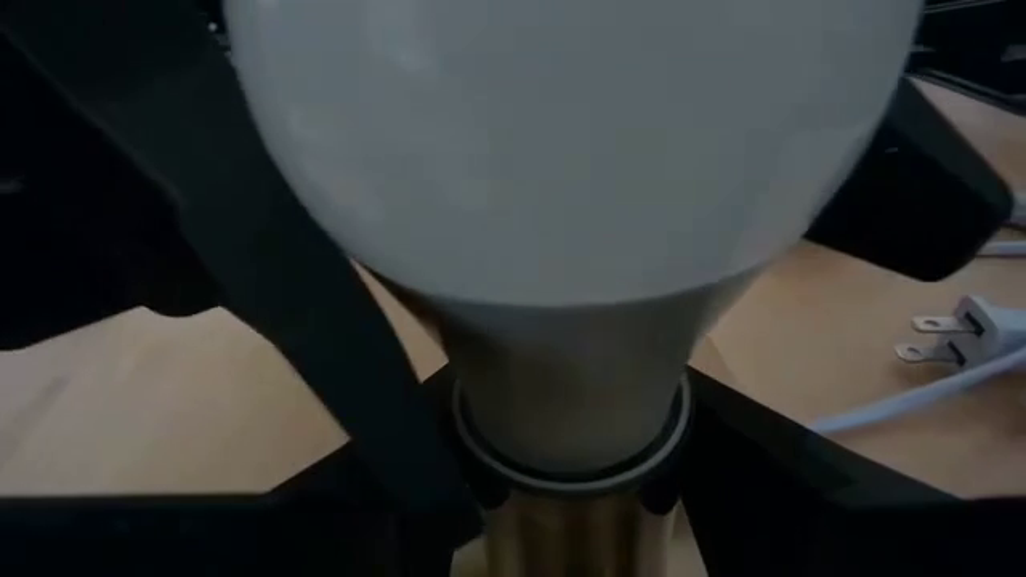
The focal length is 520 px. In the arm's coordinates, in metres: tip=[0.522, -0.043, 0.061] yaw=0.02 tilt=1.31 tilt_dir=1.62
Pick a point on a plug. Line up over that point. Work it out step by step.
Plug: pixel (962, 327)
Spot straight below the gripper: (577, 528)
Offset right in the image ≈ 0.137 m
Offset up in the image ≈ 0.058 m
Image right, in the arm's axes = (cos(yaw), sin(yaw)) = (cos(0.02), sin(0.02)) = (1.000, 0.020)
Image up, in the arm's axes = (-sin(yaw), cos(yaw)) = (-0.020, 1.000)
Move = offset right × image right + offset up × image up = 0.137 × (1.000, 0.020) + 0.058 × (-0.020, 1.000) = (0.136, 0.061) m
New position = tip + move = (0.522, -0.043) + (0.136, 0.061) = (0.658, 0.018) m
Distance to move = √(0.136² + 0.061²) = 0.149 m
Lined up before moving (within 0.02 m)? 0.149 ≥ 0.02, so no
